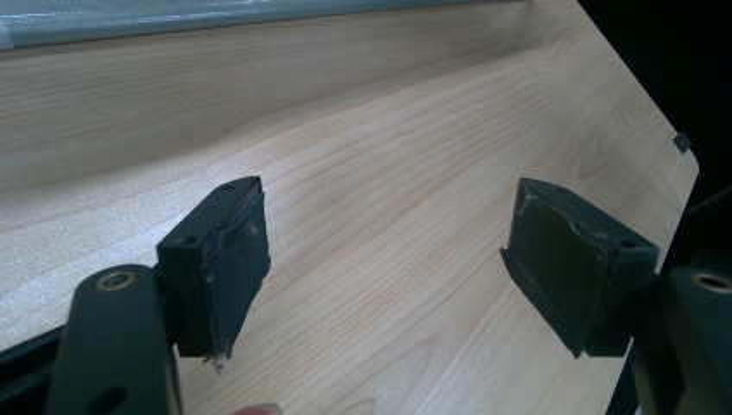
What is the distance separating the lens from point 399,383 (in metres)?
0.156

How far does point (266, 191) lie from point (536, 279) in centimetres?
11.2

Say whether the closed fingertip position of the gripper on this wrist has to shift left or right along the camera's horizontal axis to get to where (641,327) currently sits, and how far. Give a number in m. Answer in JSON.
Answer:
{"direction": "right", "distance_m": 0.048}

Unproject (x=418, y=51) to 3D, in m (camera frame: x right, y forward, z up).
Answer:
(0.037, 0.263, 0.110)

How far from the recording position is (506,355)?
0.191m

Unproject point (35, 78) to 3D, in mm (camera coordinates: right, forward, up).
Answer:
(-119, 134, 47)

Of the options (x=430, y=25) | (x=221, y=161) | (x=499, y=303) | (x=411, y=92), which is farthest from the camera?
(x=430, y=25)

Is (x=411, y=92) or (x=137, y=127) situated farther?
(x=411, y=92)

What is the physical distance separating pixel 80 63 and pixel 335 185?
11.3 centimetres

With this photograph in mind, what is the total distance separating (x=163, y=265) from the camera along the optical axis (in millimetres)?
70

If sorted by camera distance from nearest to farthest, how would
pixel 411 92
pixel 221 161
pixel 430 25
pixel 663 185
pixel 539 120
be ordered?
pixel 221 161 < pixel 411 92 < pixel 430 25 < pixel 539 120 < pixel 663 185

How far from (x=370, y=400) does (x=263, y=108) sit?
0.137m

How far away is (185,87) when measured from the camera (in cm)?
16.3

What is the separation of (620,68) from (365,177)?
1.518 feet

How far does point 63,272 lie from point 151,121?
0.064m

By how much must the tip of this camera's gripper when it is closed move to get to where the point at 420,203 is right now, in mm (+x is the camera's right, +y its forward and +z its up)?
(25, 96, -2)

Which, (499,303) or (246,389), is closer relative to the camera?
(246,389)

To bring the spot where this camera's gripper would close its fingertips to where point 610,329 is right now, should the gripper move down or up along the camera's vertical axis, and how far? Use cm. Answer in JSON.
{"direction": "down", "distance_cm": 2.9}

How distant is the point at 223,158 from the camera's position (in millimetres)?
158

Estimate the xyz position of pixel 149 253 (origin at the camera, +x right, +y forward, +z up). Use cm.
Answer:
(-7.6, 13.0, -1.6)

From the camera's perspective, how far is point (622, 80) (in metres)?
0.458

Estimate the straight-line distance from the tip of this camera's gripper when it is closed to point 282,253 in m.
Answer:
0.065

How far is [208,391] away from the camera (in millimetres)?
122

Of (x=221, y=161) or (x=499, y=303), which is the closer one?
(x=221, y=161)

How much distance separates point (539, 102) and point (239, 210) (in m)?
0.311

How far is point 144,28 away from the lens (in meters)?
0.161

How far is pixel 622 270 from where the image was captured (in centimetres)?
6.9
